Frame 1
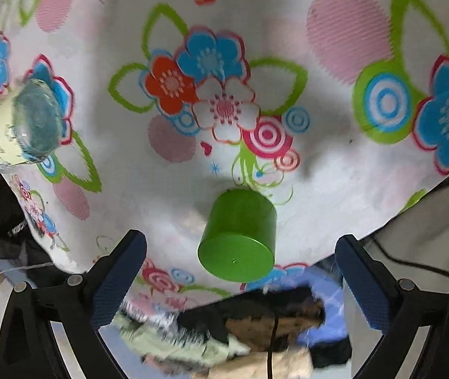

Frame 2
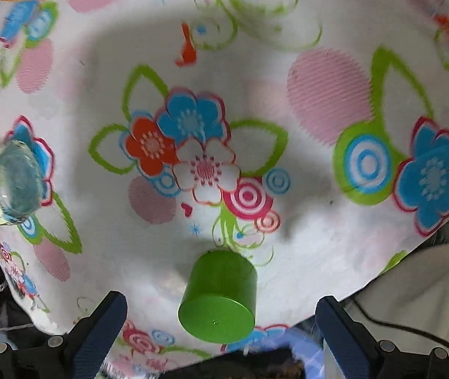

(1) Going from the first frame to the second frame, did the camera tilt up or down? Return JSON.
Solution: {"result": "up"}
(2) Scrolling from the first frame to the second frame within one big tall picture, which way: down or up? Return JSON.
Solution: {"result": "up"}
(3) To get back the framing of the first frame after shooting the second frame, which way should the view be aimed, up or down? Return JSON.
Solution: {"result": "down"}
